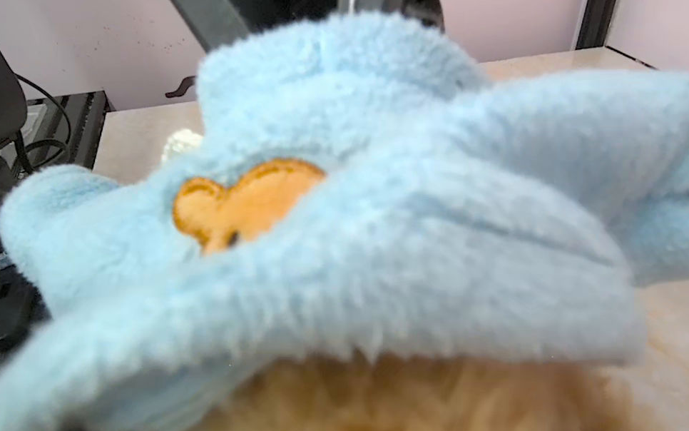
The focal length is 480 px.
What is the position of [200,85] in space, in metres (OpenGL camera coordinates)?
(-0.025, 0.021, -0.087)

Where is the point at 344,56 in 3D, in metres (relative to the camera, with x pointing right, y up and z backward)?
(0.000, 0.023, -0.077)

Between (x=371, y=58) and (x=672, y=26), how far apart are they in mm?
764

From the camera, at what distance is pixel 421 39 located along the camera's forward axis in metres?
0.079

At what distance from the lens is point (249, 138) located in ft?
0.219

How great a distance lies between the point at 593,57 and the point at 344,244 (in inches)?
30.36

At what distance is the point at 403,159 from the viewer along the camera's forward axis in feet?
0.201

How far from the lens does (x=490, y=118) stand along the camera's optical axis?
2.58 inches

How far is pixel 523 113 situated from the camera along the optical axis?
6.7 centimetres

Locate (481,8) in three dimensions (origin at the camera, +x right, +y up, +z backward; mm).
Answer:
(201, 282, -719)

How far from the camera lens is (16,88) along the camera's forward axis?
32.7 centimetres

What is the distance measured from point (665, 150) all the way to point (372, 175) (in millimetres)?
46

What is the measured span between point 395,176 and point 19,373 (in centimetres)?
4.9

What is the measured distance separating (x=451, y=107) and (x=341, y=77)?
0.017 m

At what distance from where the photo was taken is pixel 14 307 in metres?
0.313

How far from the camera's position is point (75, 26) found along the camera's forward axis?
0.593 m

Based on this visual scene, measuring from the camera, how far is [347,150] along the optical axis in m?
0.063
